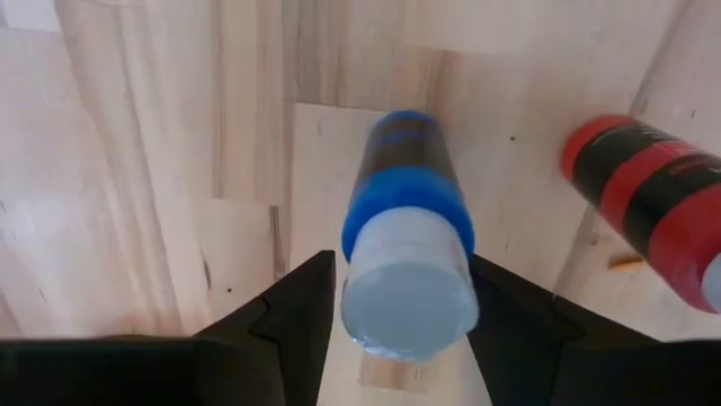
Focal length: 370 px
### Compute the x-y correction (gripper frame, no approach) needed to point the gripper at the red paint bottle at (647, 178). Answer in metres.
0.073 metres to the right and 0.027 metres up.

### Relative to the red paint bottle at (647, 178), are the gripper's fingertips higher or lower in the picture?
Lower.

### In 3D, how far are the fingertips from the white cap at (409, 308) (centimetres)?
4.2 centimetres.

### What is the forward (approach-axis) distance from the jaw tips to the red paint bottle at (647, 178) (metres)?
0.006 metres.

